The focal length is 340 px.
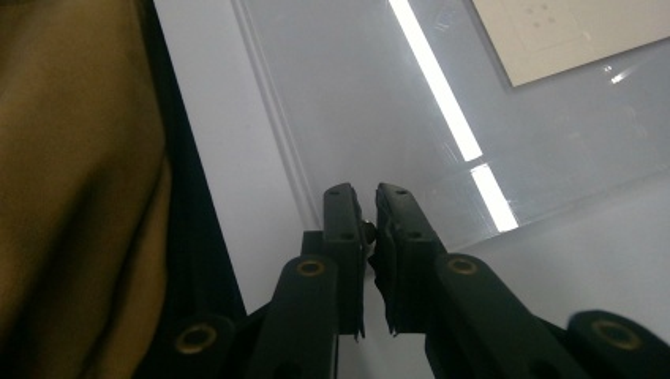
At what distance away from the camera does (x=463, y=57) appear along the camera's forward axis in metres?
0.136

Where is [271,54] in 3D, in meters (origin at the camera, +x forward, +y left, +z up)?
(0.137, 0.025, 0.054)

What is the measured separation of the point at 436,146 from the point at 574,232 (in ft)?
0.190

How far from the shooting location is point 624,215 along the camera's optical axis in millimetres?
124

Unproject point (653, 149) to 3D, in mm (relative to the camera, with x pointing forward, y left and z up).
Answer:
(129, -120, 15)

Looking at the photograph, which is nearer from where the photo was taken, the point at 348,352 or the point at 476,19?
the point at 348,352

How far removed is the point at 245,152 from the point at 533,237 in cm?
10.9

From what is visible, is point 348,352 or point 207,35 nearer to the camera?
point 348,352

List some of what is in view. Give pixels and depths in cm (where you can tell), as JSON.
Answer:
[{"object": "brown sleeve", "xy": [70, 196]}, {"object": "plate", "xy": [340, 95], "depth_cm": 13.3}]

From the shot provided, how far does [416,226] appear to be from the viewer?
3.12 inches

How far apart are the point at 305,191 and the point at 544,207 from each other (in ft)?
0.287

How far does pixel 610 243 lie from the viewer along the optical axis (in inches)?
4.81

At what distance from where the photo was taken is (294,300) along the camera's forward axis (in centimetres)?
6.0

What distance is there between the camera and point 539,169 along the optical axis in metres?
0.127

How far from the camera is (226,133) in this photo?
13.0 centimetres

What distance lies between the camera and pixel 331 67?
0.135 metres

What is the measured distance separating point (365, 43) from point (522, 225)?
9.1cm
